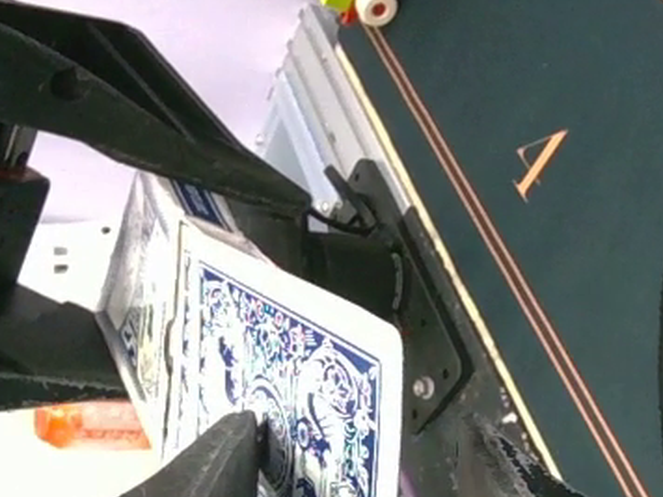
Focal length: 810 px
The camera's distance to the outermost card at <306, 429> comes out to 133 mm.
The distance between the lens and the spot at pixel <278, 365> is 142 mm.
The z-distance from the camera to the spot at pixel <354, 15> is 599 mm.
The spot at pixel <371, 298> has a depth from the camera of 510 mm.
Seen from the camera, the spot at pixel <397, 133> lies at a depth of 568 mm.
Along the camera's viewing axis, the spot at pixel <507, 107> is 462 mm out.
Between the spot at pixel <658, 99> and the spot at pixel <522, 302>, the one lying at greater depth is the spot at pixel <522, 302>.
